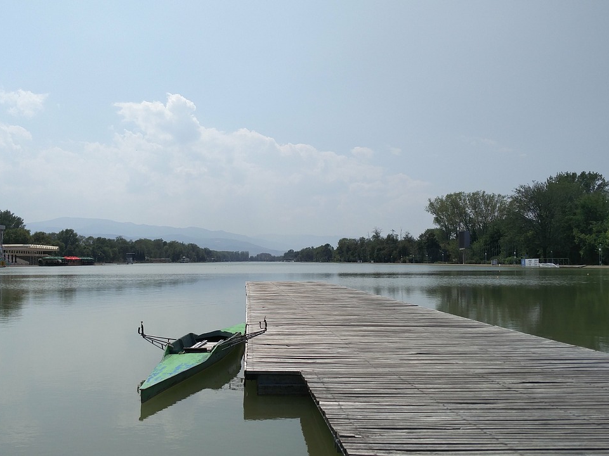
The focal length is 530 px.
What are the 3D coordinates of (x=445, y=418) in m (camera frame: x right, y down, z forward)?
(1.42, 1.93, 5.41)

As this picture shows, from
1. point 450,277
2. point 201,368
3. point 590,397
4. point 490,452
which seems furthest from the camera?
point 450,277

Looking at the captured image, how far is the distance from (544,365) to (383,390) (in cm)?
306

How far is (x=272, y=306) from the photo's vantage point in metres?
17.5

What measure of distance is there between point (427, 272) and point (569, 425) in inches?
2417

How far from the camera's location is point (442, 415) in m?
5.49

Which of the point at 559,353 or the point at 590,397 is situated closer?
the point at 590,397

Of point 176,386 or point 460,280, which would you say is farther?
point 460,280

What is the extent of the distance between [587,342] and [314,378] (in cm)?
829

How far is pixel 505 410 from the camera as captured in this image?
18.7ft

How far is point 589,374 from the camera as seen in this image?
24.6ft

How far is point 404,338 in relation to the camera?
10654mm

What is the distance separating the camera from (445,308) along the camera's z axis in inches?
800

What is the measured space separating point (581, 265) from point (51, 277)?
6943cm

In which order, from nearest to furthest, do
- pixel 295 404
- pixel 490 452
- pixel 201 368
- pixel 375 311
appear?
pixel 490 452 → pixel 295 404 → pixel 201 368 → pixel 375 311

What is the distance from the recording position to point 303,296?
22.5m

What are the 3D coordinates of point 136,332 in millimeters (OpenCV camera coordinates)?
(-4690, 2924, 14594)

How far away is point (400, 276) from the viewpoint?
51.4 metres

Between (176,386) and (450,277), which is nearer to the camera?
(176,386)

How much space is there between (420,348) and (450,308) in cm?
1146

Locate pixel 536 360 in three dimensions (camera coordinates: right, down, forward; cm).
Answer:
(361, 208, 841)

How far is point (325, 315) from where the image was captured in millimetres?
14849

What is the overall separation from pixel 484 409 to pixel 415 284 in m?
31.4
